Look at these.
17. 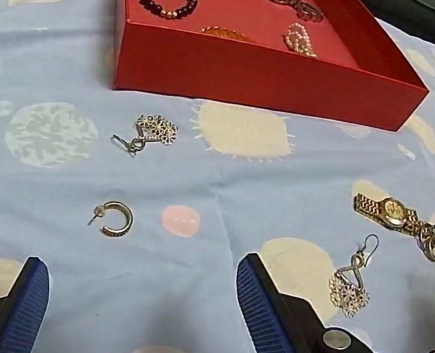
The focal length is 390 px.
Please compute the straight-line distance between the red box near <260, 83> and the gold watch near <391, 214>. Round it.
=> 12 cm
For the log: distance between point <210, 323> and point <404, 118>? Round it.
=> 24 cm
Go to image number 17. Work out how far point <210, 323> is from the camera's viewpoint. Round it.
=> 16 cm
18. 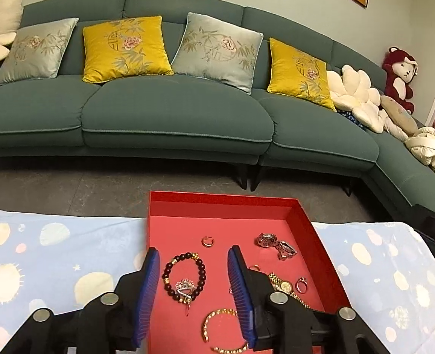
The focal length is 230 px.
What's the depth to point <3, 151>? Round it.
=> 64 cm
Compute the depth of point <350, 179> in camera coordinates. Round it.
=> 129 cm
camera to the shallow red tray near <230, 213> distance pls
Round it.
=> 36 cm
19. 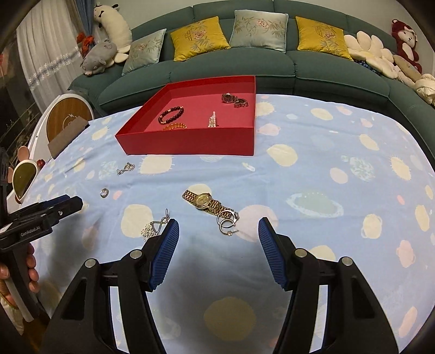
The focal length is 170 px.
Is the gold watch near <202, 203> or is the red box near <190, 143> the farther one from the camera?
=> the red box
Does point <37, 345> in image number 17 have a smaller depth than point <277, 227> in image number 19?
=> yes
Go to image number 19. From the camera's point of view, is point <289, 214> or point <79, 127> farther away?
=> point <79, 127>
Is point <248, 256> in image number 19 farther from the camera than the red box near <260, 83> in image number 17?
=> no
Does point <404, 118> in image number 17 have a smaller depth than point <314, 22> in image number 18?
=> yes
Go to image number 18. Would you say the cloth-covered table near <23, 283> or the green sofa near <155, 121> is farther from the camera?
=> the green sofa
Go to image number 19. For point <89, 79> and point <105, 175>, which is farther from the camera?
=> point <89, 79>
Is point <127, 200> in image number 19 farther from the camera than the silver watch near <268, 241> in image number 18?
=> no
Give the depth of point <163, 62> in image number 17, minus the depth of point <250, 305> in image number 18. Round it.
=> 15 cm
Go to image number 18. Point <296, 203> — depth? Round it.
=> 37 cm
